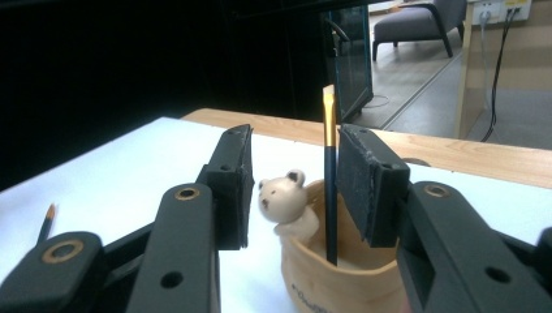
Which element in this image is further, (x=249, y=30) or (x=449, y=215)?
(x=249, y=30)

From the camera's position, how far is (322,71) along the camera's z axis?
149.8 cm

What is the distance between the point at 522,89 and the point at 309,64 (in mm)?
909

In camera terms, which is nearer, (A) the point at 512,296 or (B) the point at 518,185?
(A) the point at 512,296

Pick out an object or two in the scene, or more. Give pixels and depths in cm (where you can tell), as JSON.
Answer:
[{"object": "thin black brush", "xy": [331, 189]}, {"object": "tan bear cup", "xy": [339, 274], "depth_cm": 12.8}]

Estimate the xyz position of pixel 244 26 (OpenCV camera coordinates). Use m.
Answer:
(-0.159, -0.655, 1.426)

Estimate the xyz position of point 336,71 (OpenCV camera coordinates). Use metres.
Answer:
(0.345, -0.483, 1.601)

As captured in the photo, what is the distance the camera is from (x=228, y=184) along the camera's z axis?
0.079 m

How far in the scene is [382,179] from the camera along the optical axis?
0.245 ft

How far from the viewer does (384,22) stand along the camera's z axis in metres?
2.981

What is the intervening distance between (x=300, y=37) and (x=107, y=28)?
837mm

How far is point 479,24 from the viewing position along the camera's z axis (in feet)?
3.696

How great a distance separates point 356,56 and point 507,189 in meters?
1.737

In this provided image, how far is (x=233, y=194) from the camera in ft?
0.263

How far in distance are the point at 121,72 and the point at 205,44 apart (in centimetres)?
44.5

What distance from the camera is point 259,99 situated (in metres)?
1.614

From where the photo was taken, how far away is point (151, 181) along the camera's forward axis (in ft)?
1.327

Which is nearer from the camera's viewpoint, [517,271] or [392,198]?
[517,271]
